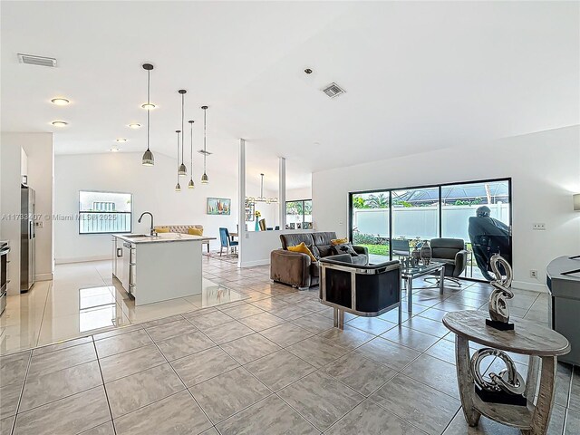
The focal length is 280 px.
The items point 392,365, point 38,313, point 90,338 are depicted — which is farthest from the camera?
point 38,313

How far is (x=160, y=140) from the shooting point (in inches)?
314

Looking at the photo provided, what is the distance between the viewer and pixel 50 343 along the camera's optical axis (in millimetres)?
2842

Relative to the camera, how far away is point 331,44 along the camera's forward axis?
3395mm

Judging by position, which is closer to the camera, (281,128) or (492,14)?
(492,14)

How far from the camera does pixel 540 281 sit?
192 inches

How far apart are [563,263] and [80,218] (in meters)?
10.6

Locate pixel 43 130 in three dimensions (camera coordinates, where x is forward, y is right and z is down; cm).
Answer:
(538, -475, -169)

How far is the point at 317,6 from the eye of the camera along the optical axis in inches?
108

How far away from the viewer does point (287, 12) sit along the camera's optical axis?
2.76 meters

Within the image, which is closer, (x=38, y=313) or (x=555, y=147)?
(x=38, y=313)

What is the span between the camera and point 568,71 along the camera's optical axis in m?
3.30

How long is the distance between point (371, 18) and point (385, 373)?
3467 millimetres

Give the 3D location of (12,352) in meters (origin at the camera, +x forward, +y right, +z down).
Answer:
(2.64, -2.63, 1.28)

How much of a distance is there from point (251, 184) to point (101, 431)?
1079 centimetres

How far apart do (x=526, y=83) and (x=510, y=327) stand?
3553 mm

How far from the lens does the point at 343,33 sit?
3199mm

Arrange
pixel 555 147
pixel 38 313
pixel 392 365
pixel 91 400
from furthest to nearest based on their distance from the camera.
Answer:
pixel 555 147, pixel 38 313, pixel 392 365, pixel 91 400

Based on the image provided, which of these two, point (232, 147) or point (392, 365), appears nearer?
point (392, 365)

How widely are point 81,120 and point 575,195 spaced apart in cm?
842

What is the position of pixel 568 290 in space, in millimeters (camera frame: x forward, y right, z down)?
(2268, 2264, 593)

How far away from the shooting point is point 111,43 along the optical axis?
2852 millimetres

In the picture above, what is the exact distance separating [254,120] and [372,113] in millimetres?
2476
